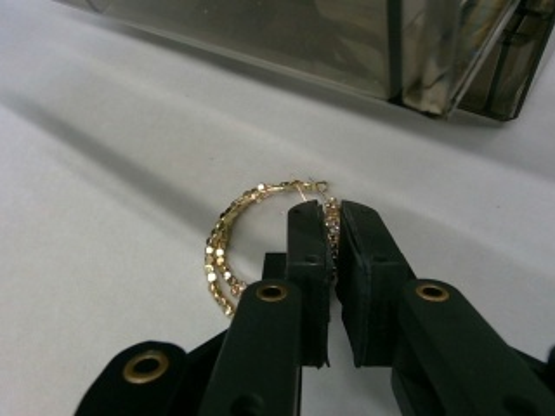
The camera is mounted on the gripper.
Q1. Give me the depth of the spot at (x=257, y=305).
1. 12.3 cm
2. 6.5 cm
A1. 2. 6.5 cm

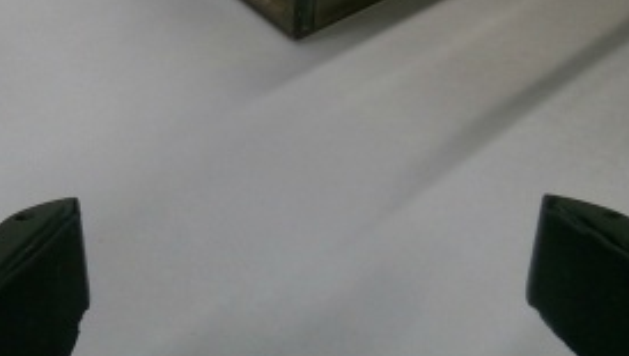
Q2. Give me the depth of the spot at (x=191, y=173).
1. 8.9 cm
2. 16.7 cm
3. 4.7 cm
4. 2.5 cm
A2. 2. 16.7 cm

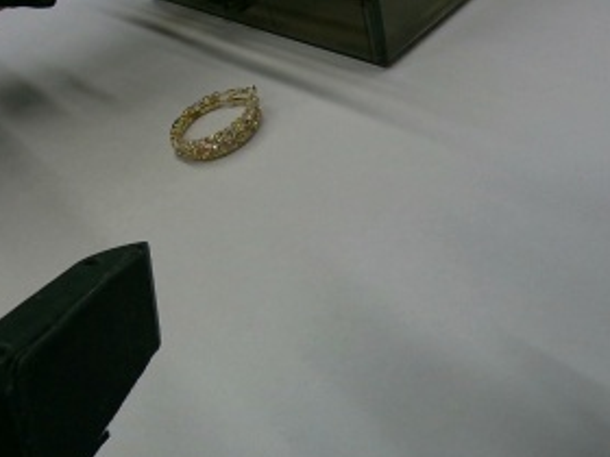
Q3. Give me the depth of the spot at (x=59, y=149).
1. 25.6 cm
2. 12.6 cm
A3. 1. 25.6 cm

